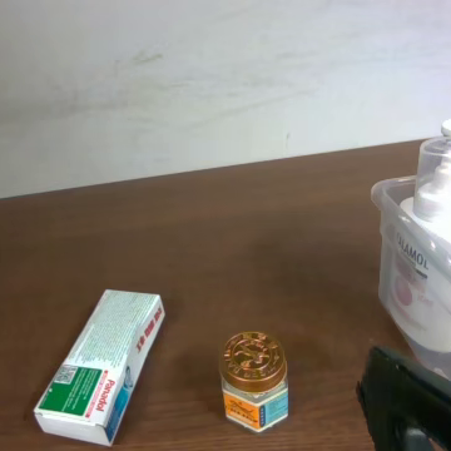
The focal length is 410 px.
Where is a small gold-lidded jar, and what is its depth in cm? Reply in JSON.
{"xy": [254, 377], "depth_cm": 23.0}
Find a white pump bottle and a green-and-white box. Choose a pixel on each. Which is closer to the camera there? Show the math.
White pump bottle: pixel (431, 268), depth ≈ 23.7 cm
Green-and-white box: pixel (103, 381), depth ≈ 26.5 cm
Depths: 23.7 < 26.5
Answer: white pump bottle
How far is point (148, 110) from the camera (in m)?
0.583
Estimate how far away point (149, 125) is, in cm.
59.3
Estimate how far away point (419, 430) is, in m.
0.075
